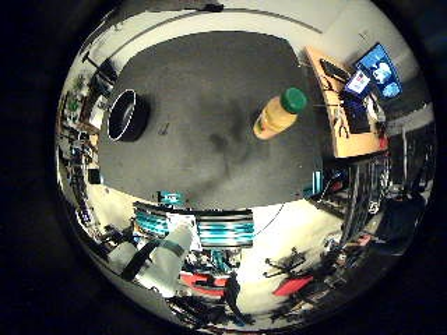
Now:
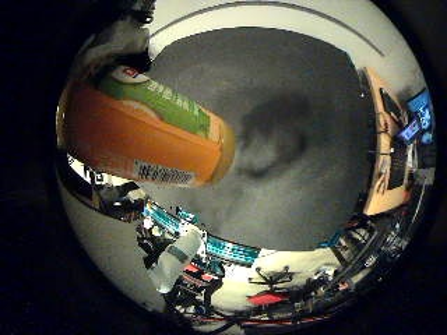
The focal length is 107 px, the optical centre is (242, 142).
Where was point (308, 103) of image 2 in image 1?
[252, 79]
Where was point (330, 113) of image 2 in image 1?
[271, 82]
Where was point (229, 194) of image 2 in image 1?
[203, 159]
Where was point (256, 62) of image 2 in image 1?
[209, 58]
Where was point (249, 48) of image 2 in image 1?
[203, 49]
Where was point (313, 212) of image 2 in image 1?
[281, 158]
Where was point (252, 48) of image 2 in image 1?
[205, 49]
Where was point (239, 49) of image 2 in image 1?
[195, 51]
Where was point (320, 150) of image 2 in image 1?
hidden
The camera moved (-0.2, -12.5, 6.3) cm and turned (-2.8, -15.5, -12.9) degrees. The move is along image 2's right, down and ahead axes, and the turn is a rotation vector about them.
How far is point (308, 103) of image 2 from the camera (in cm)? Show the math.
Match in image 1: (252, 79)
Lens distortion: too large to triangulate
Depth ≈ 27.9 cm
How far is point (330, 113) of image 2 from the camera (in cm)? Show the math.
Match in image 1: (271, 82)
Lens distortion: too large to triangulate
Depth ≈ 26.3 cm
